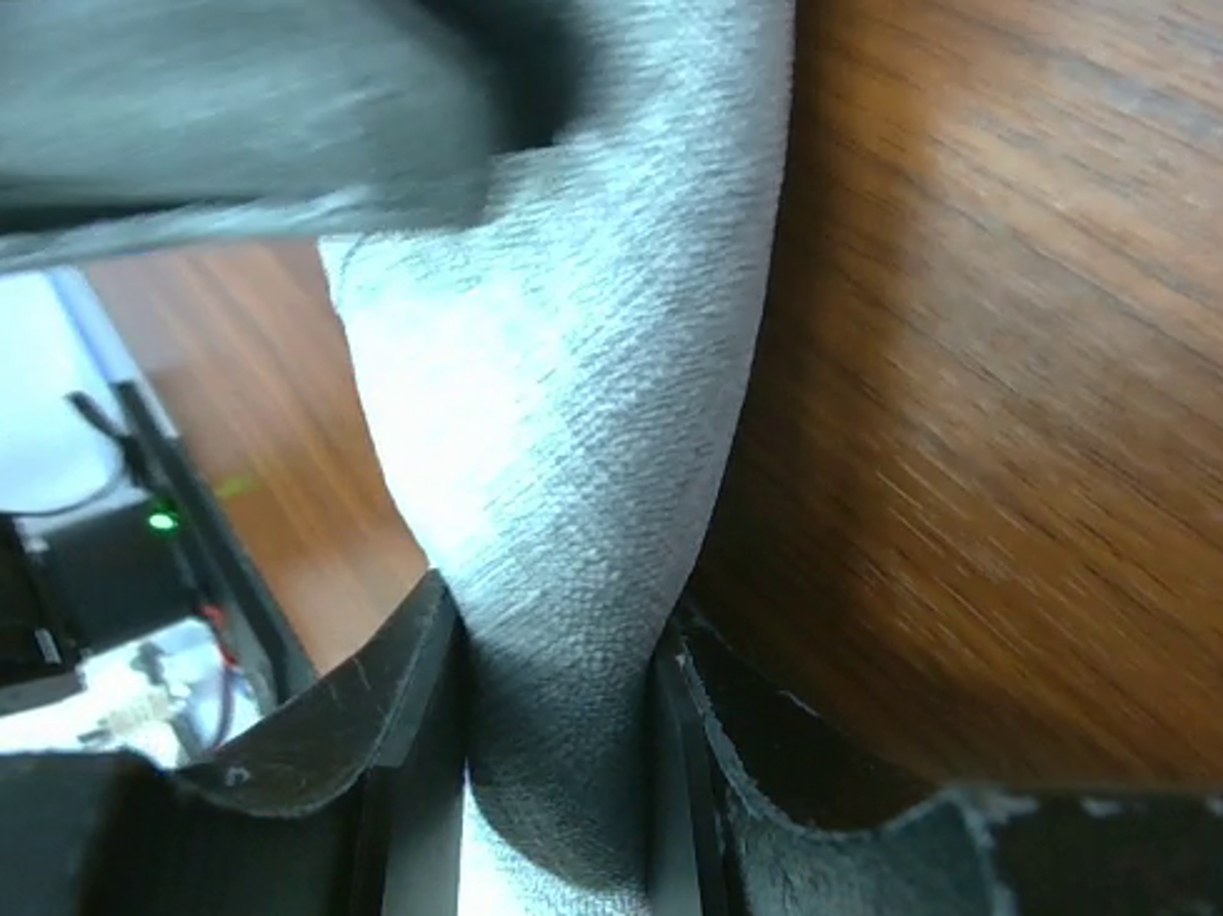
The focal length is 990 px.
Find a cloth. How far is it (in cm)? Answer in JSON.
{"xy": [553, 354], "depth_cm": 10.0}
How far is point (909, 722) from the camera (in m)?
0.116
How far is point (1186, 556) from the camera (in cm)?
8.1
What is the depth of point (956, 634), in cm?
10.6
